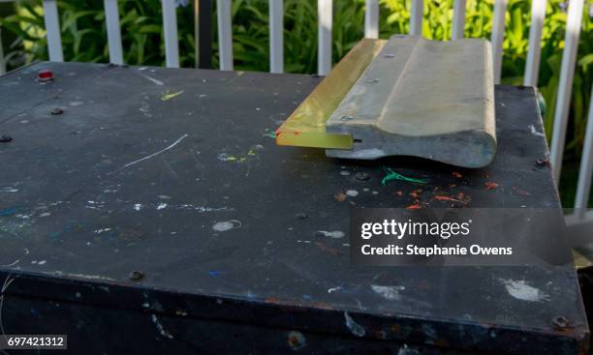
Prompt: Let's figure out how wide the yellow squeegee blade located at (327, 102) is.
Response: 1.7 inches

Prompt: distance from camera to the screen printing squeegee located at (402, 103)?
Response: 28.7 inches

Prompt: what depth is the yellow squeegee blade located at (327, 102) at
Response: 29.9 inches

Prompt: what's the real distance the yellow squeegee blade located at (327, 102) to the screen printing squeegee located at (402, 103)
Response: 2.2 inches

